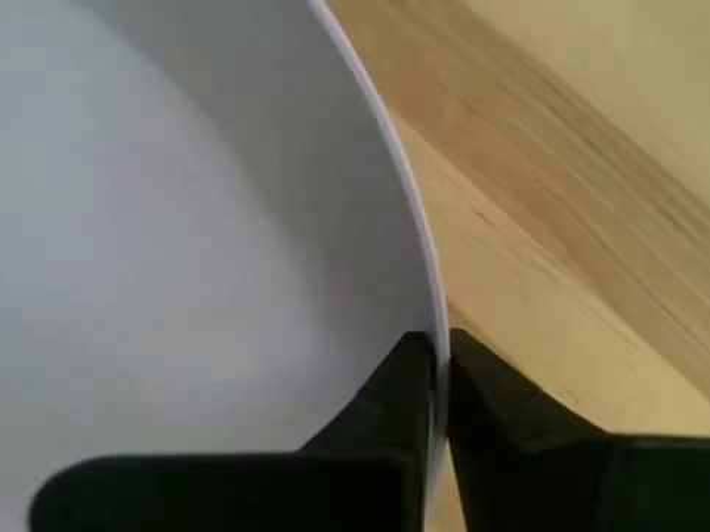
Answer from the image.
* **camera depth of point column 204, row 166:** 5 inches
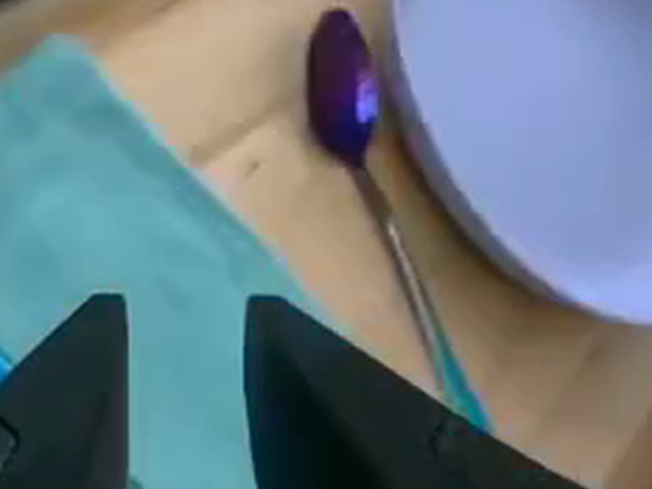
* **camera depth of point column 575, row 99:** 21 inches
